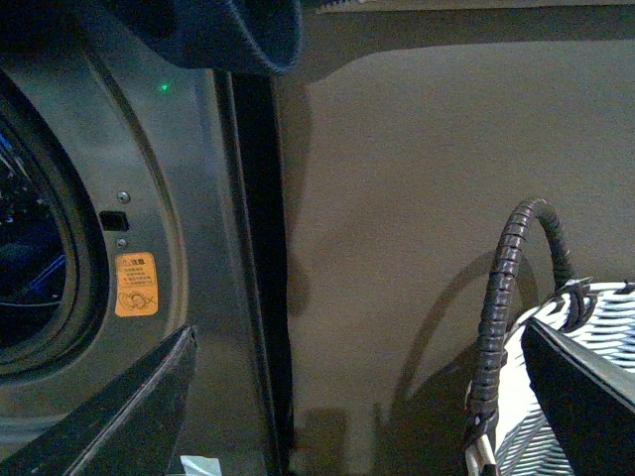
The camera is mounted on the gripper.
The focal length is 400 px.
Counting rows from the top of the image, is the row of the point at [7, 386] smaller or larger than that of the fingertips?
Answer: Larger.
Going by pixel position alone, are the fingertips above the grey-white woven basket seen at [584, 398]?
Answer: Yes.
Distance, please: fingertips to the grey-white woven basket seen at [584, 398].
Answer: 2.0 inches.
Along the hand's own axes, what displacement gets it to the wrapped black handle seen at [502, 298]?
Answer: Right by 2.7 inches / down by 1.3 inches / forward by 2.2 inches.
